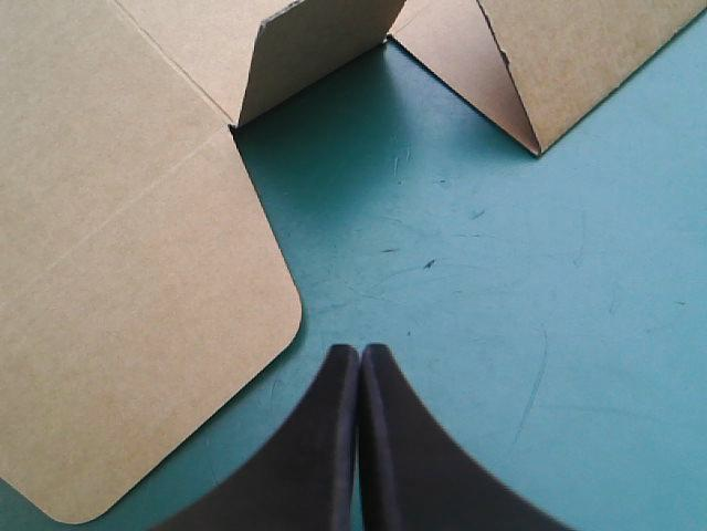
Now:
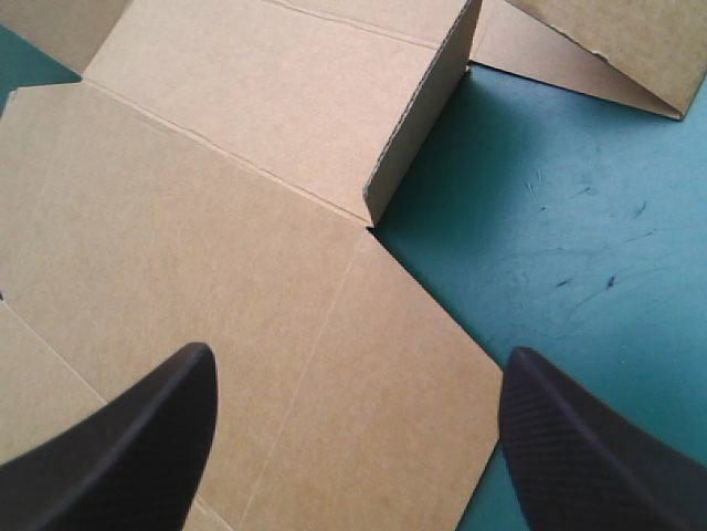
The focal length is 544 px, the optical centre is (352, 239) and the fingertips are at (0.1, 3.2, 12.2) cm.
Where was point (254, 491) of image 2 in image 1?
out of view
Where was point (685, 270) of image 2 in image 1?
[494, 275]
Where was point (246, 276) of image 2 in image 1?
[67, 122]
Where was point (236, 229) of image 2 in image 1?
[81, 73]
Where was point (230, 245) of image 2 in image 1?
[64, 85]
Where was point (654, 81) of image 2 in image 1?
[533, 107]
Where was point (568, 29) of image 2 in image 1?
[493, 15]
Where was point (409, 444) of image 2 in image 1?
[168, 347]
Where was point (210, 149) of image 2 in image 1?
out of view
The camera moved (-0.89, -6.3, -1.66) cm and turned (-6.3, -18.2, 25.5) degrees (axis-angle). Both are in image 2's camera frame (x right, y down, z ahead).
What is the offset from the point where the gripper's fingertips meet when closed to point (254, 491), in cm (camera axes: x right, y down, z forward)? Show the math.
Same point in image 1: out of view, so can't triangulate
Depth by eye ≈ 28.6 cm
Right of the camera ≈ -5.1 cm
Down from the camera ≈ 13.1 cm
Offset = (right, down, depth) − fingertips = (-5.1, 13.1, 28.6) − (0.1, 3.2, 12.2) = (-5.2, 9.9, 16.4) cm
Would closing now pinch that exact spot? no
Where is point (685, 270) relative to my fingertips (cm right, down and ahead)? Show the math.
Same point in image 1: (494, 275)
Lens distortion: small
Without the rotation = (494, 275) rotated by (6.3, 18.2, -25.5) degrees = (686, 100)
Shift in y = 100 − 270 = -170 px
Pixels from centre = 100 − 239 = -139 px
Depth = (focal length × move down − pixels from centre × move ahead) ÷ shift = (544 × (-6.3) − (-139) × (-1.66)) ÷ (-170) = (-3427.2 − 230.74) ÷ (-170) = -3657.94 ÷ (-170) = 21.5 cm
Right of the camera ≈ 13.0 cm
Down from the camera ≈ 1.2 cm
Offset = (right, down, depth) − fingertips = (13.0, 1.2, 21.5) − (0.1, 3.2, 12.2) = (12.9, -2.0, 9.3) cm
Would closing now pinch that exact spot? no
